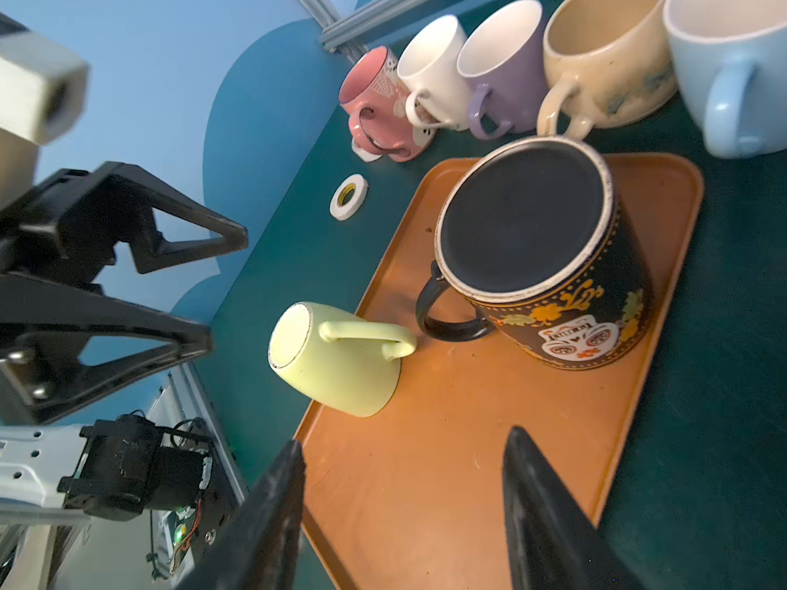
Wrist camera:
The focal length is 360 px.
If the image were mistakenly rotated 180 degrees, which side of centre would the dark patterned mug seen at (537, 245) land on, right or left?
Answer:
Left
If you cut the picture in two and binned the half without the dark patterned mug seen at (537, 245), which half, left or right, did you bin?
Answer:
Left
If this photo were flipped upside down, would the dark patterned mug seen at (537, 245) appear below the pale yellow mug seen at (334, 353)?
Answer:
Yes
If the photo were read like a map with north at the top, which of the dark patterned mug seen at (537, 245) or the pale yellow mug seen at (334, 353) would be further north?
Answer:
The dark patterned mug
